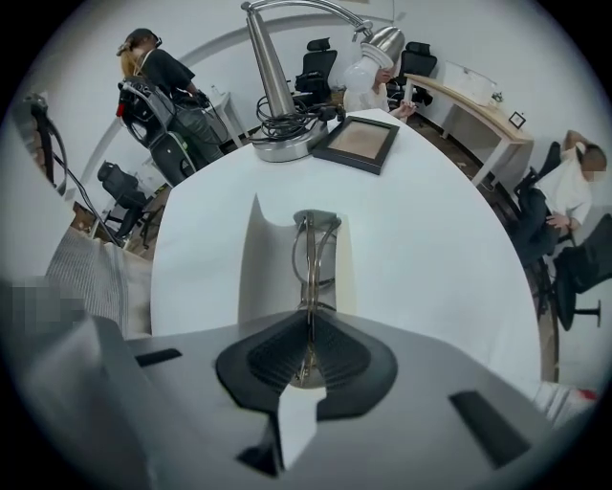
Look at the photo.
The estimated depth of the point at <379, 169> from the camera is 7.0 inches.
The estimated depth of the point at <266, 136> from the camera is 8.7 inches.
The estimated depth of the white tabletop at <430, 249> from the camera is 5.2 inches.
